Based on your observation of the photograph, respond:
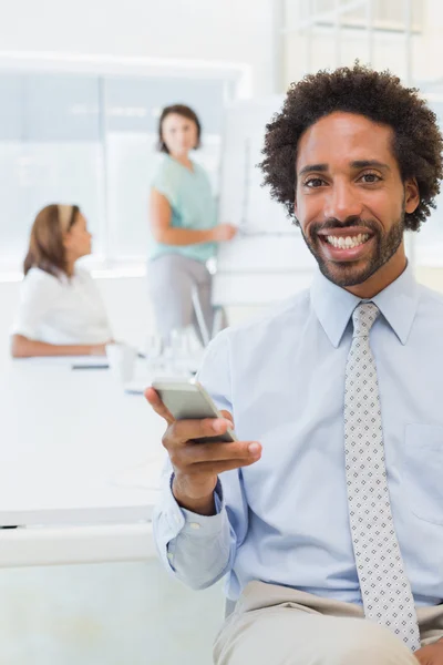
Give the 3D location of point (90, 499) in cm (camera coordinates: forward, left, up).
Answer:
(126, 18, -23)

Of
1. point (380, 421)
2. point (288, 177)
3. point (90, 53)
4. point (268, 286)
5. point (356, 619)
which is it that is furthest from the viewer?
point (90, 53)

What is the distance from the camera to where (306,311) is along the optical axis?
115cm

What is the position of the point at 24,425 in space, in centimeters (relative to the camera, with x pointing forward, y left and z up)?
(182, 39, -18)

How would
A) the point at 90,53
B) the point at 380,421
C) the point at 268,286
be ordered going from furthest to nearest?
1. the point at 90,53
2. the point at 268,286
3. the point at 380,421

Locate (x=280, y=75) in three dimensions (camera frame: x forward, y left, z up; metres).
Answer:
(5.28, -0.34, 1.49)

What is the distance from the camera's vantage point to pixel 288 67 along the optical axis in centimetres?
525

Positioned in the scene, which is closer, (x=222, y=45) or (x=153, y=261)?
(x=153, y=261)

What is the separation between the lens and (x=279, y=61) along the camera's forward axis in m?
5.26

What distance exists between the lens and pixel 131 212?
6266 millimetres

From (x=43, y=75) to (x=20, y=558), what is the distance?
17.5 feet

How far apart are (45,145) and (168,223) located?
9.77 feet

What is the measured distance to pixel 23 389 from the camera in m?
2.36

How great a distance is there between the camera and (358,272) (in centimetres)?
109

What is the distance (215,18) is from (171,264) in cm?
215

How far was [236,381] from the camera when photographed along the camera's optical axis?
1.11 metres

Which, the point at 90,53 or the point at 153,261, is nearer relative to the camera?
the point at 153,261

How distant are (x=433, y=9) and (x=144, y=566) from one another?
2.63 m

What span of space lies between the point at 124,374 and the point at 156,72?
3.54 meters

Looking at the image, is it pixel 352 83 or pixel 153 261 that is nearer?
pixel 352 83

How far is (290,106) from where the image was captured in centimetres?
119

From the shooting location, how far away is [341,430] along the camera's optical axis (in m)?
1.07

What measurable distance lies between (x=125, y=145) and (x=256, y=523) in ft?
17.8
